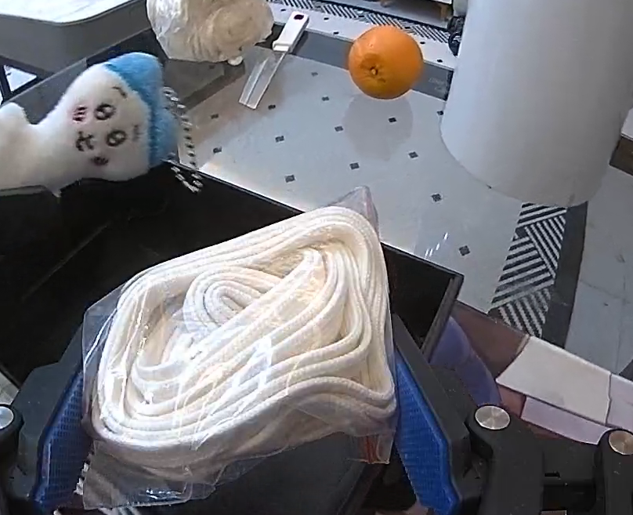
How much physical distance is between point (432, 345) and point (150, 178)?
0.144m

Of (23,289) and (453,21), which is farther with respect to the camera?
(453,21)

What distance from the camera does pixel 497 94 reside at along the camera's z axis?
29.6cm

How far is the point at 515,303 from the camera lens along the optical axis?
258 millimetres

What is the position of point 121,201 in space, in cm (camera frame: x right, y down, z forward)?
(-9.8, -2.7, 22.7)

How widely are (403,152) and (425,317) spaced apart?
198mm

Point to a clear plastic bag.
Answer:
(244,328)

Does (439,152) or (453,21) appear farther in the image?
(453,21)

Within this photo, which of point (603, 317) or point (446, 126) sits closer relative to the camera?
point (603, 317)

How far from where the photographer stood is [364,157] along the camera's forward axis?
0.343 m

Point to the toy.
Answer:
(80, 132)

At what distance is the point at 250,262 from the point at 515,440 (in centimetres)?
7.0

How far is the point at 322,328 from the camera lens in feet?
0.318

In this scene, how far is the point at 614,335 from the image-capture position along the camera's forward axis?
24.4 centimetres

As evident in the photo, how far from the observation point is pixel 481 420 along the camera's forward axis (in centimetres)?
8.1

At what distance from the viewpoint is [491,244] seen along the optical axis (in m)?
0.290

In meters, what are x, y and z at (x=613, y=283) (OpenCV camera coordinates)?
(0.195, 0.022, 0.272)

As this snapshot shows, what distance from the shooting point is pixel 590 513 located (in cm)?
6.5

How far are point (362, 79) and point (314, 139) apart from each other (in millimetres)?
73
